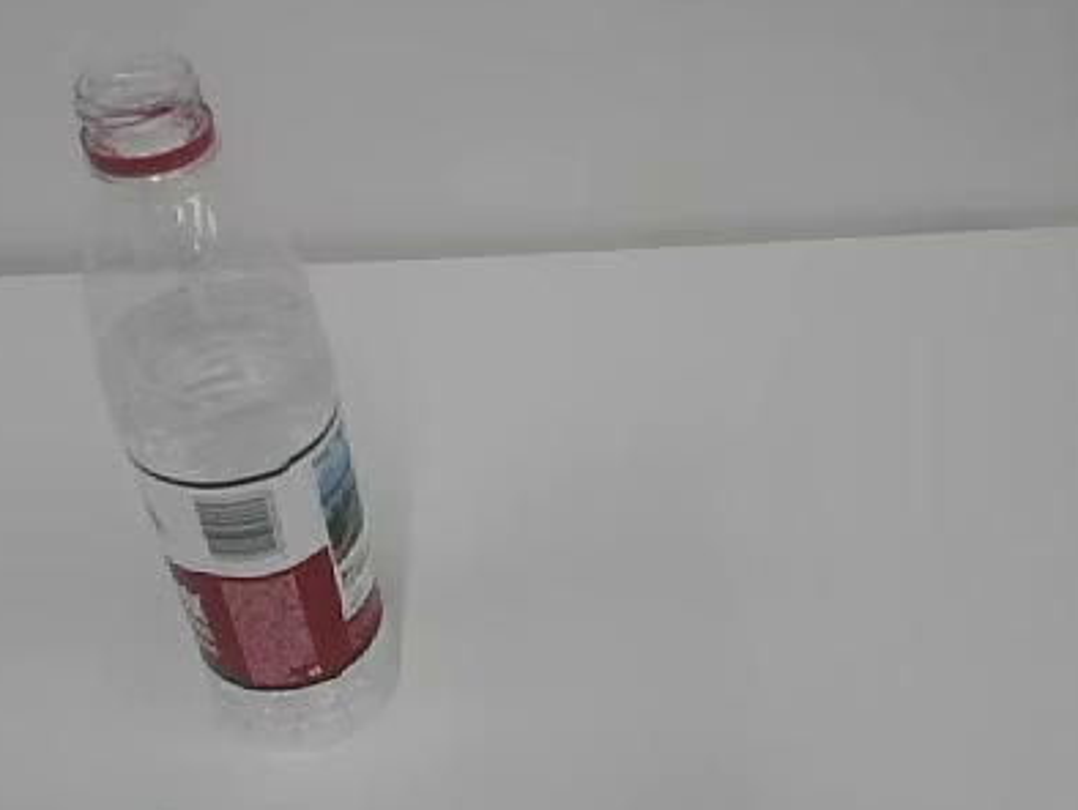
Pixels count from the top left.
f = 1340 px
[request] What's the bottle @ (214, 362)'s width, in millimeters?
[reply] About 59 mm.
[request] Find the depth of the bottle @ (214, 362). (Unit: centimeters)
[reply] About 35 cm.
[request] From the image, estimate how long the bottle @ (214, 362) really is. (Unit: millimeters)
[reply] About 215 mm.
